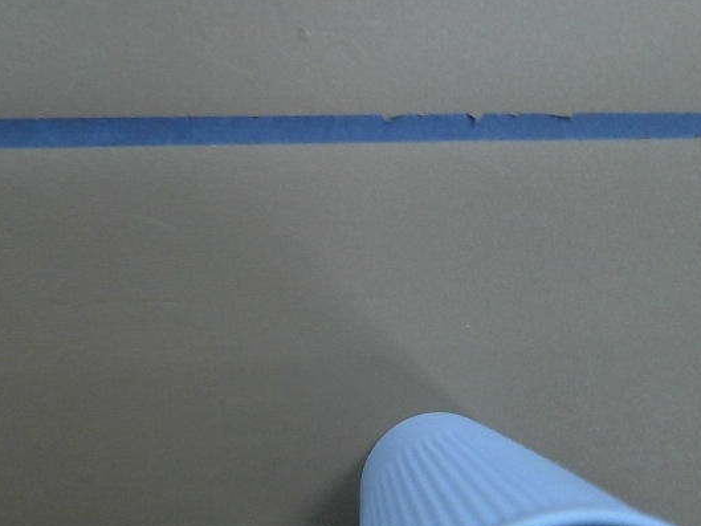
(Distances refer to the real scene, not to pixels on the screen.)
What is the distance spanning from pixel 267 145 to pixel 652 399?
0.171 metres

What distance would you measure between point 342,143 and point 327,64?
2.7 cm

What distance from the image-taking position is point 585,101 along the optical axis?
0.224m

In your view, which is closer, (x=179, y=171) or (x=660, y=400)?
(x=179, y=171)

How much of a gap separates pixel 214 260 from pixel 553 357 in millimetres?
127

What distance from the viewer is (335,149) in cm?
21.4

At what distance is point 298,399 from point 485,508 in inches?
3.09

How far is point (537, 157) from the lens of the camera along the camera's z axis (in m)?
0.223

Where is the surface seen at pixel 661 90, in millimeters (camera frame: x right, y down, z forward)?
(113, -63, 228)

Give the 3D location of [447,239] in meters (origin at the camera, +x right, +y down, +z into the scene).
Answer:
(0.034, -0.008, 0.221)

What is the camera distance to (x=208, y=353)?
0.212m

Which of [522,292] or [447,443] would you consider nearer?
[447,443]

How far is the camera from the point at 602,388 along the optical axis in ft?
0.759

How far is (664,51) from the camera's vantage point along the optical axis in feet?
0.745

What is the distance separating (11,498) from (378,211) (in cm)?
16.0

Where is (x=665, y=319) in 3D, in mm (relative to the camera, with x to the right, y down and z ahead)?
(118, 21, 233)

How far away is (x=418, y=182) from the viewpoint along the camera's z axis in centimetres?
21.8

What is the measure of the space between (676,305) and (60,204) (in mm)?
223

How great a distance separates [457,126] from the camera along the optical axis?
8.62 inches

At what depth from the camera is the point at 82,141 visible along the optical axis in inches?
7.98
